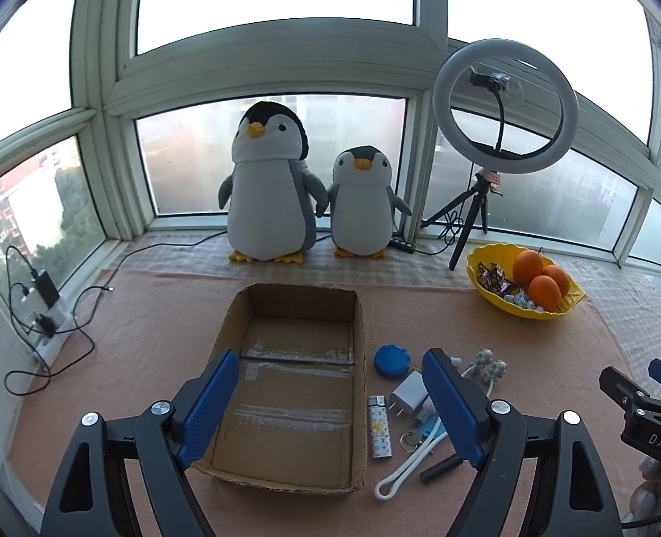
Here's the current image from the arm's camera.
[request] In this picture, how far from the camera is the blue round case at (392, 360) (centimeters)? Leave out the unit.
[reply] 34.2
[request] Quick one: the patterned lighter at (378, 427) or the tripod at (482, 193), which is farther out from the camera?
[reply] tripod
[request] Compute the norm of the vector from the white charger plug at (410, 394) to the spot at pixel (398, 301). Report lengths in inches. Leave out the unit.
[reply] 7.2
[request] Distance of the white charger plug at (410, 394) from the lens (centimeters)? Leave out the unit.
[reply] 29.2
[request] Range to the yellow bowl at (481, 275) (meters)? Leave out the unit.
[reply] 0.446
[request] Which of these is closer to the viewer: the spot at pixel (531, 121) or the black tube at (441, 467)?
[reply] black tube at (441, 467)
